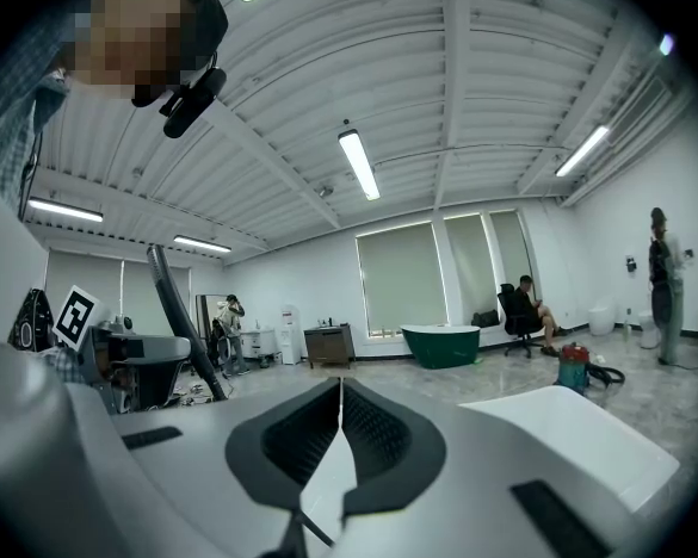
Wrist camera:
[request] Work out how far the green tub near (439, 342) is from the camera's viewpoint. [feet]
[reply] Depth: 7.9 feet.
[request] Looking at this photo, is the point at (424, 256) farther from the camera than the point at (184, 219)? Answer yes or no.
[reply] yes
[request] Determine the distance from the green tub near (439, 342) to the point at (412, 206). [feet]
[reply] Somewhere around 8.0 feet.
